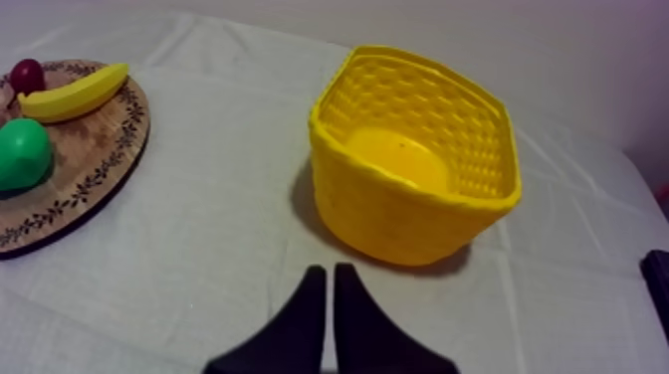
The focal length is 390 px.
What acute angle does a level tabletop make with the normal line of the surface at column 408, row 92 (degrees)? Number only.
6

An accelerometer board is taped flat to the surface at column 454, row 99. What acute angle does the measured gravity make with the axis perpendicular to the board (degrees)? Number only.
84

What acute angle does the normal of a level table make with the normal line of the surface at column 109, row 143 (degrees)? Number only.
11

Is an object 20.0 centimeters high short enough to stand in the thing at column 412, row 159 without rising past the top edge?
No.

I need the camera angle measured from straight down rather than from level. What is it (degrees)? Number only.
46

